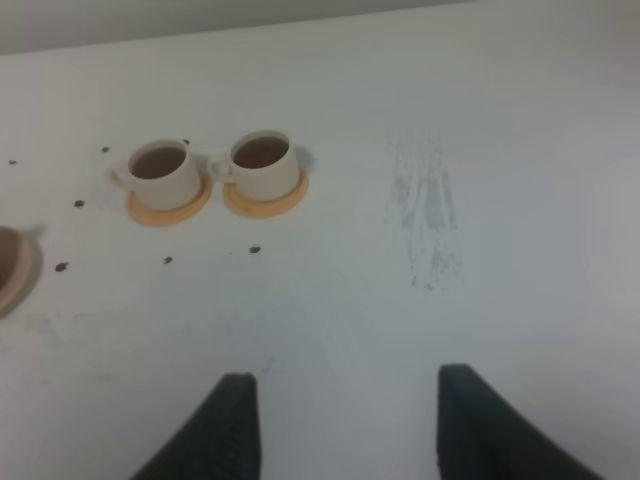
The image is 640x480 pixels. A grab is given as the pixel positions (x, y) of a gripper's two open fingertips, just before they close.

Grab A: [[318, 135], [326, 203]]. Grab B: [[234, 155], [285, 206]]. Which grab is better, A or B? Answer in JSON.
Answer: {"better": "B", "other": "misses"}

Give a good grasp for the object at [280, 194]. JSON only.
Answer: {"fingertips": [[217, 193], [299, 150]]}

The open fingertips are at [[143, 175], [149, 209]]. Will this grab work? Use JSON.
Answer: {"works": false, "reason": "finger_hits_object"}

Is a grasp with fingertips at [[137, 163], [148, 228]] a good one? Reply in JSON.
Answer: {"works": true}

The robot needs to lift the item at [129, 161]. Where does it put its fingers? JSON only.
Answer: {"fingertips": [[107, 193], [208, 169]]}

